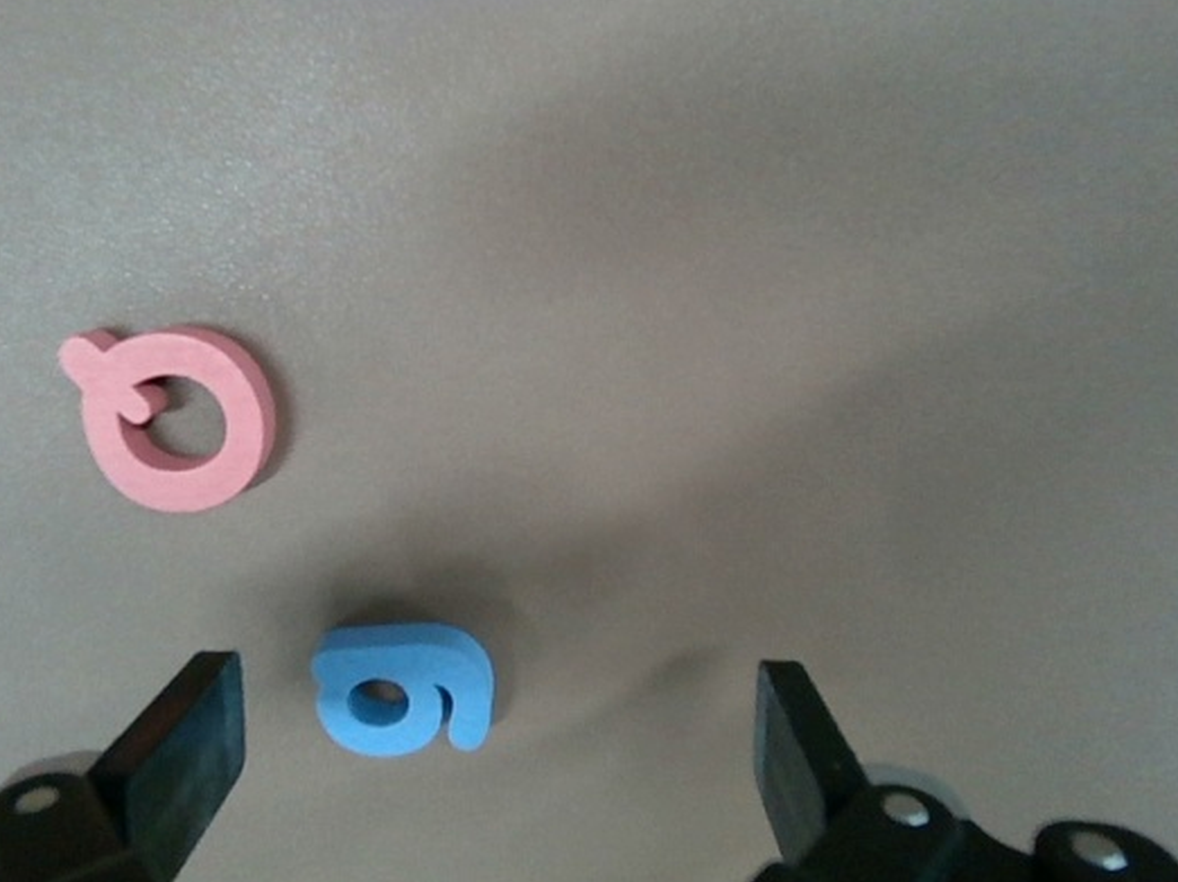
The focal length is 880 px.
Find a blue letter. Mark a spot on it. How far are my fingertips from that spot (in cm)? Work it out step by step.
Where the fingertips would meet: pixel (500, 701), depth ≈ 16.4 cm
Blue letter: pixel (402, 684), depth ≈ 16.2 cm
Ahead = object depth − fingertip depth = 16.2 − 16.4 = -0.2 cm
Right of the fingertips ≈ -1.8 cm
Down from the fingertips ≈ -0.4 cm
Distance = √(ahead² + right² + down²) = √((-0.2)² + (-1.8)² + (-0.4)²) = 1.9 cm
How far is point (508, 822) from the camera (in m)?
0.18
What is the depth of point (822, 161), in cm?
14.7
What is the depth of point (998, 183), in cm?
14.8
